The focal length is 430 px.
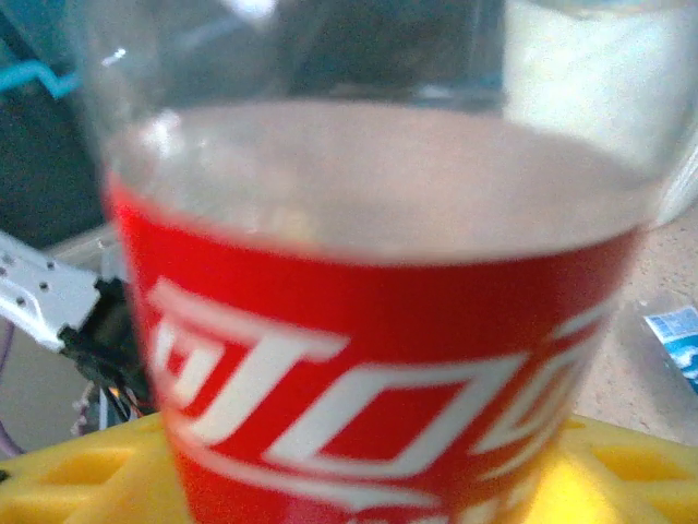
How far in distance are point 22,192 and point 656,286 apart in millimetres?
796

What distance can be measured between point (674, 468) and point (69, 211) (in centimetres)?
75.3

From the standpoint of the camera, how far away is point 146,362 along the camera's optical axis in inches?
14.08

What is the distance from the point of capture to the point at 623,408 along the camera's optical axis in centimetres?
36.8

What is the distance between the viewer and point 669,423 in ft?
1.162

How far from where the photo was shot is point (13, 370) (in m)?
0.538

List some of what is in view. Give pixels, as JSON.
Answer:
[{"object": "red label", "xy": [359, 372]}]

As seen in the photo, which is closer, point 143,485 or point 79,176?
point 143,485

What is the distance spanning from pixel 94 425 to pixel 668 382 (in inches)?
22.54

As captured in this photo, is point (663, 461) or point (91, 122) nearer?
point (663, 461)

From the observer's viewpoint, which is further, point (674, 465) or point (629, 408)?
point (629, 408)

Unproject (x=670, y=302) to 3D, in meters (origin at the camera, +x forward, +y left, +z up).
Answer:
(0.416, -0.314, -0.036)

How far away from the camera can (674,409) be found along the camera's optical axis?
0.360 metres

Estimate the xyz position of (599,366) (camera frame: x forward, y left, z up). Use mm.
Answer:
(393, -231, -93)

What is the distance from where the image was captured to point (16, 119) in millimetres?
519

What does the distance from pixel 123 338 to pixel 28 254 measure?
0.322 feet

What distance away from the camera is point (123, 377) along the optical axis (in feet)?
1.228

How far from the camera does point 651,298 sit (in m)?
0.422
